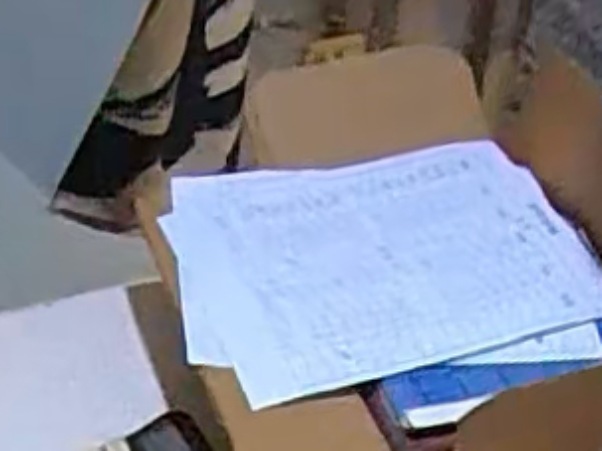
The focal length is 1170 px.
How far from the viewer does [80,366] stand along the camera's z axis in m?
0.95

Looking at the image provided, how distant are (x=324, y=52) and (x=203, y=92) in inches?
9.44

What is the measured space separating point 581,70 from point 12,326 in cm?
51.8

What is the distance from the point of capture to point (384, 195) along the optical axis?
2.978 ft

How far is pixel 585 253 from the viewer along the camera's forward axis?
877 mm

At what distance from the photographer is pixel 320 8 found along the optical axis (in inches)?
68.43

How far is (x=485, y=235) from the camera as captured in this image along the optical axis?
2.899 ft

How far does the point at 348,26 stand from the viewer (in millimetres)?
1808

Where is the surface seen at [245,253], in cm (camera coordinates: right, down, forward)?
(-4.3, 2.2, 89.7)

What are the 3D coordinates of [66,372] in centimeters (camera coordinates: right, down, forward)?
(-19.2, 12.0, 94.5)

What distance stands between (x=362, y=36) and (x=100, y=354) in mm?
984

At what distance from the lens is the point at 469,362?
81.2 cm

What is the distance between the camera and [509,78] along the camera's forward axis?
104.2 cm

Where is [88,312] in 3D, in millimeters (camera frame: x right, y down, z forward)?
(-181, 74, 983)

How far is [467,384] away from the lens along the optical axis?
2.624ft
